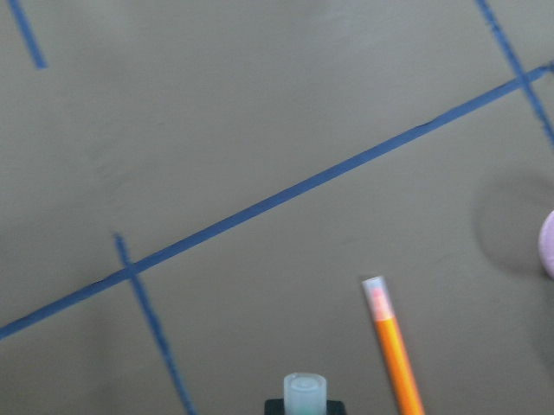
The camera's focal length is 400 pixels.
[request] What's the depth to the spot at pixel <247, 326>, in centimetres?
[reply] That's 35.8 centimetres.
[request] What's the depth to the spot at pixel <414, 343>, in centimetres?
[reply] That's 36.0 centimetres.
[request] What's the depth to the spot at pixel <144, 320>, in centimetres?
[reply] That's 35.6 centimetres.
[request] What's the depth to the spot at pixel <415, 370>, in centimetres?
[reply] That's 35.8 centimetres.
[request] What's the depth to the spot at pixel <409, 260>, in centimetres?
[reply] That's 36.5 centimetres.
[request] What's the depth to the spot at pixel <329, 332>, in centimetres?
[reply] That's 35.9 centimetres.
